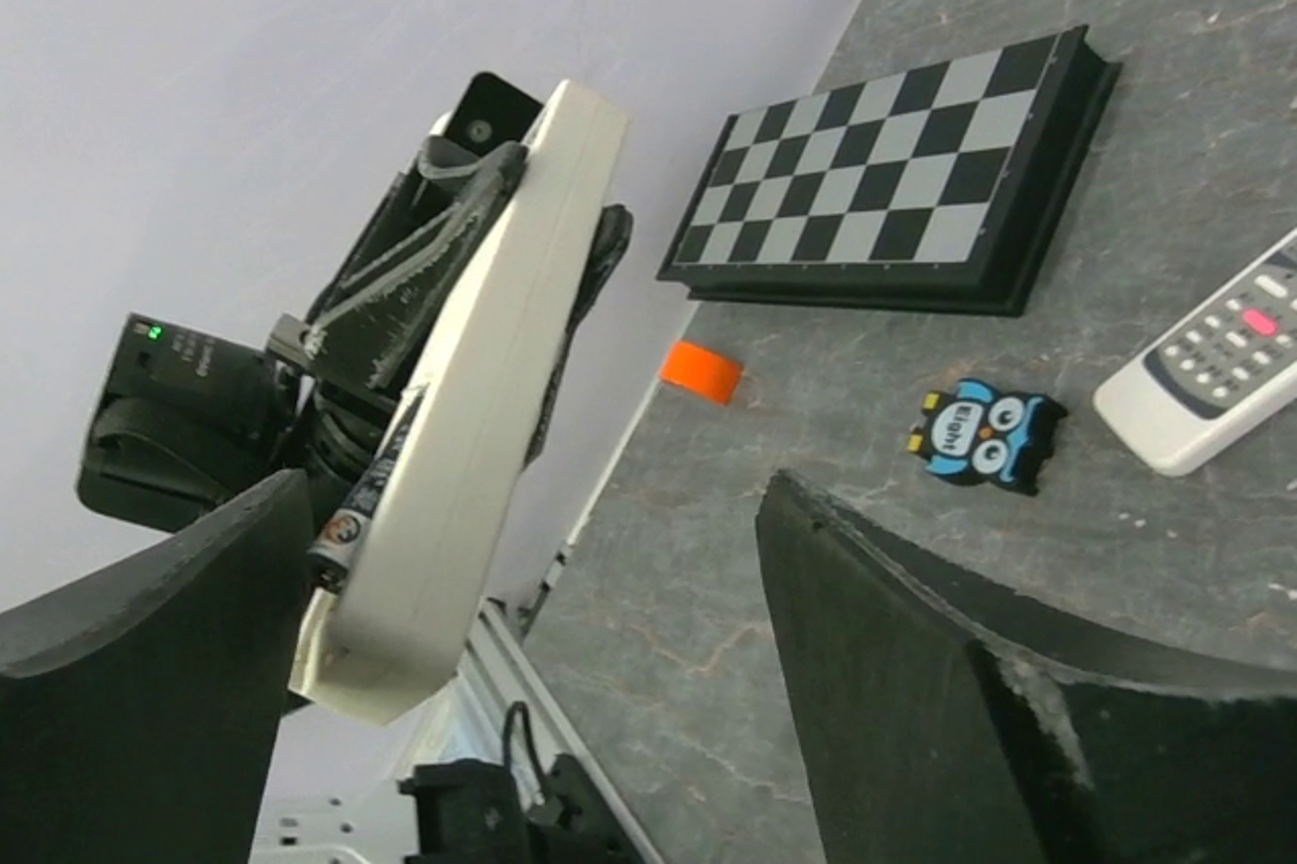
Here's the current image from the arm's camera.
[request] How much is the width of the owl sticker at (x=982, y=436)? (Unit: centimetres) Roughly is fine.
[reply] About 6 cm, judging by the image.
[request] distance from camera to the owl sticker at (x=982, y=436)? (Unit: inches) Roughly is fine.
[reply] 17 in.
